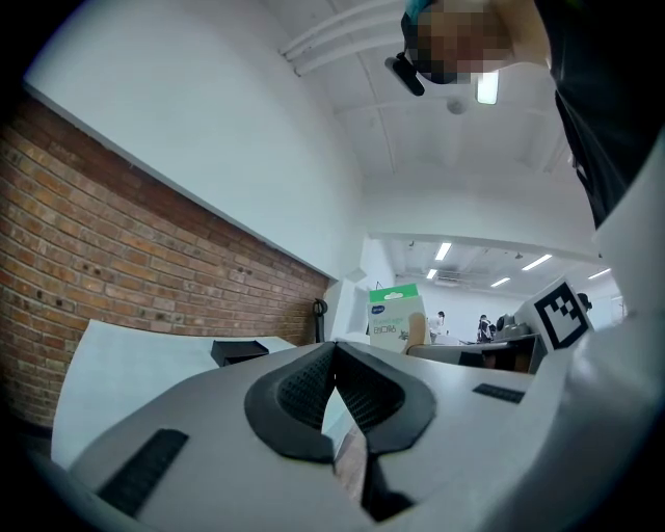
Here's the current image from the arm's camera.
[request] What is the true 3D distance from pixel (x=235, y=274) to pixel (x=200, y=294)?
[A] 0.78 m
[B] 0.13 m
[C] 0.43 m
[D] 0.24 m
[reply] D
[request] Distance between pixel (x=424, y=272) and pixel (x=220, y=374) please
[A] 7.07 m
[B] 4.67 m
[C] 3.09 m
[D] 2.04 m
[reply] A
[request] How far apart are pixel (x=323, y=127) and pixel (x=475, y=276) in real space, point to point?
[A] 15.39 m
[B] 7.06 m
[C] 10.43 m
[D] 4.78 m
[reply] B
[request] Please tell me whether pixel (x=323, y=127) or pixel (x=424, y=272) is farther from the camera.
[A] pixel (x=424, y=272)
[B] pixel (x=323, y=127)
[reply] A
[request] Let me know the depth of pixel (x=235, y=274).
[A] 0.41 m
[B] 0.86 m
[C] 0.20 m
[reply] B
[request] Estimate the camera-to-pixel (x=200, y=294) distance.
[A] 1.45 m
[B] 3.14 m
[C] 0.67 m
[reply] C
